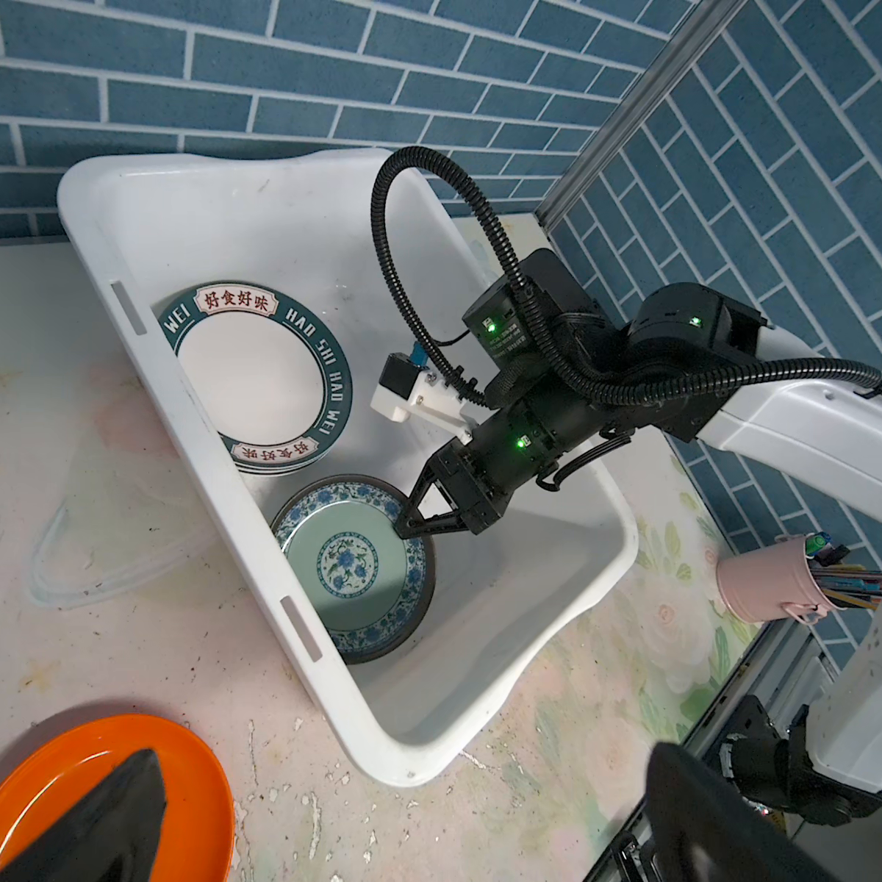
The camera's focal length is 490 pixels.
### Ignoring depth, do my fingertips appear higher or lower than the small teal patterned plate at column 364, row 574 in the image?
In the image, the fingertips appear lower than the small teal patterned plate at column 364, row 574.

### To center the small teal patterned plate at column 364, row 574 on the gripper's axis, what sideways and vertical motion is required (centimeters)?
Shift 2.8 cm left and 17.3 cm down.

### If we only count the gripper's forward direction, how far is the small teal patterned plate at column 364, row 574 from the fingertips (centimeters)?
29.1 cm along the approach axis.

